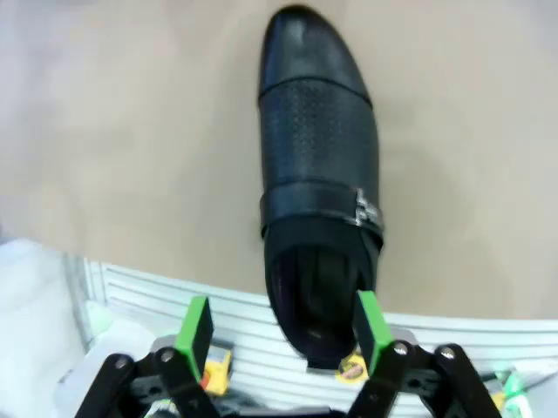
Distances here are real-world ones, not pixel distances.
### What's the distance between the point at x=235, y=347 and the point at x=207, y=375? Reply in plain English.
From the point at x=235, y=347 to the point at x=207, y=375 it is 74 millimetres.

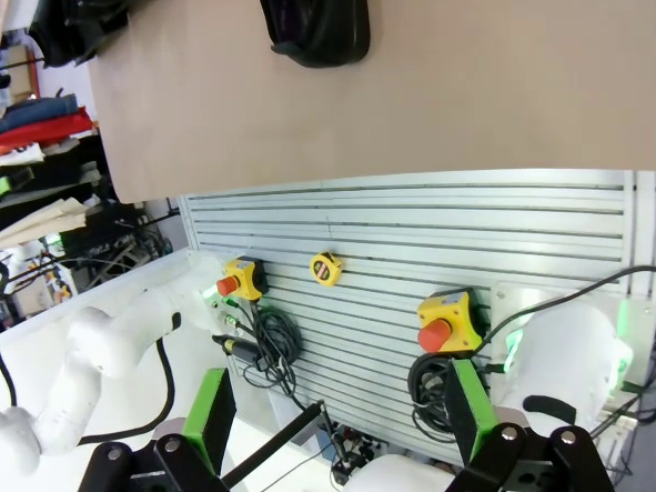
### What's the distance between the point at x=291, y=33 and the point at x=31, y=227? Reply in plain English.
From the point at x=291, y=33 to the point at x=31, y=227 it is 1669 millimetres.

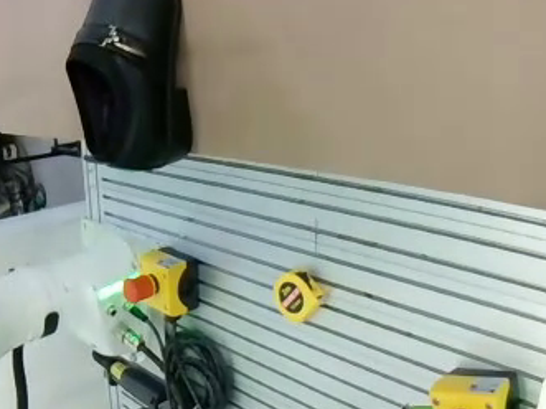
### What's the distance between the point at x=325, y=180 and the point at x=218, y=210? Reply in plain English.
From the point at x=325, y=180 to the point at x=218, y=210 it is 193 millimetres.

